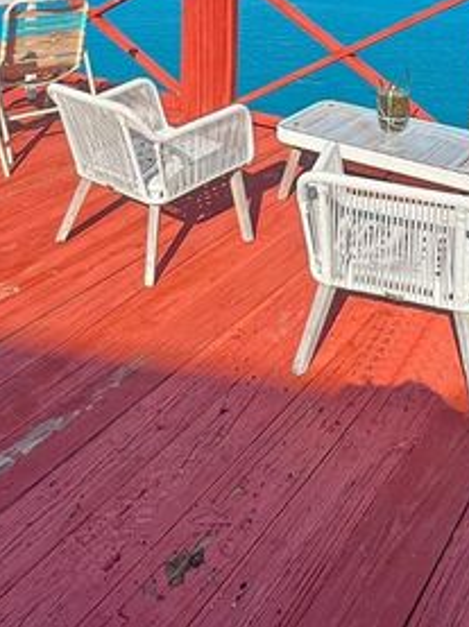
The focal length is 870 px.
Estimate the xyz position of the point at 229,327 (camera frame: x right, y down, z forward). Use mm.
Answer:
(-15, 37, 2908)

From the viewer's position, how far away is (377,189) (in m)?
2.27

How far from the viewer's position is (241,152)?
136 inches

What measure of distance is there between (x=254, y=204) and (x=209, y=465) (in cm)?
199

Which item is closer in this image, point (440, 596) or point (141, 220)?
point (440, 596)

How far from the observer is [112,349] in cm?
273

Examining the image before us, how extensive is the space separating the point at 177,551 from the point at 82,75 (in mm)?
4150

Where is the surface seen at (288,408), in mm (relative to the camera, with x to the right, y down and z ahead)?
(150, 252, 2477)

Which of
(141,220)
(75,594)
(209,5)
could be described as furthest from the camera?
(209,5)

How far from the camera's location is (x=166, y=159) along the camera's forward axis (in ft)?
10.3

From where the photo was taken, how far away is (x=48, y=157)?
15.2 feet

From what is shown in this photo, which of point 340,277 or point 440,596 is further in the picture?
point 340,277

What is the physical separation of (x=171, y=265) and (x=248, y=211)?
47cm

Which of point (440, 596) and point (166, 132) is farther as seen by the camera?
point (166, 132)

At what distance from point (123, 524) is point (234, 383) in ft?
2.13

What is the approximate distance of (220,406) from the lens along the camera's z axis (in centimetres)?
248

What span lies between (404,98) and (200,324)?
1341 millimetres

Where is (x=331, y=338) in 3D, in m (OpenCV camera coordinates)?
(0.31, 0.07, 2.84)

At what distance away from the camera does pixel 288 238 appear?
143 inches

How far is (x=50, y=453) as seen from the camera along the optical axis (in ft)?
7.40

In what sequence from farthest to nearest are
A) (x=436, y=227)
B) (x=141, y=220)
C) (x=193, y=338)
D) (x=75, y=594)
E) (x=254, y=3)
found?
(x=254, y=3)
(x=141, y=220)
(x=193, y=338)
(x=436, y=227)
(x=75, y=594)

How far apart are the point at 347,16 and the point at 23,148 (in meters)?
23.9

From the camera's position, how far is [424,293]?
2.39 m
